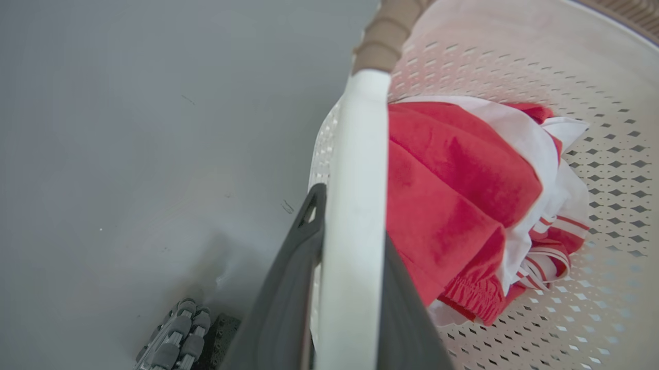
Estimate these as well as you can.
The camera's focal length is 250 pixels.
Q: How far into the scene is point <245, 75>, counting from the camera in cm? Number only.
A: 21.8
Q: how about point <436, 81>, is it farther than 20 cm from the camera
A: no
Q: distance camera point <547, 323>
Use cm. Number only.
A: 19.3
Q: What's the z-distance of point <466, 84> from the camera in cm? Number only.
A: 16.5
